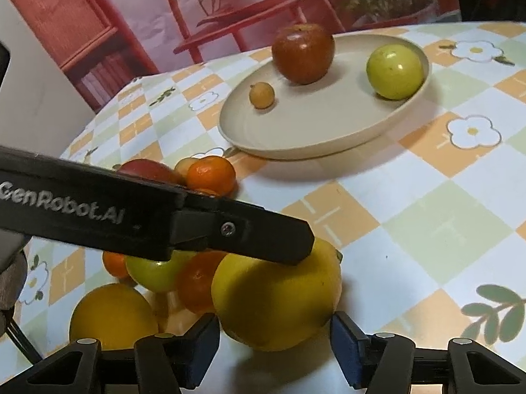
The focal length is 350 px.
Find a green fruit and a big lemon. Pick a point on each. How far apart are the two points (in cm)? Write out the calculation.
Green fruit: at (393, 67), depth ≈ 23.8 cm
Big lemon: at (267, 306), depth ≈ 12.8 cm
Offset across the image ≈ 18.2 cm
Depth offset = 23.8 - 12.8 = 11.0 cm
Straight-line distance = √(offset across the image² + depth offset²) = √(18.2² + 11.0²) = 21.3 cm
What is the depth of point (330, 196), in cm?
23.3
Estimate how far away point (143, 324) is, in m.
0.191
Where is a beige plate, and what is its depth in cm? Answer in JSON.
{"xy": [333, 114], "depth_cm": 28.3}
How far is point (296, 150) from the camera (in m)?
0.238
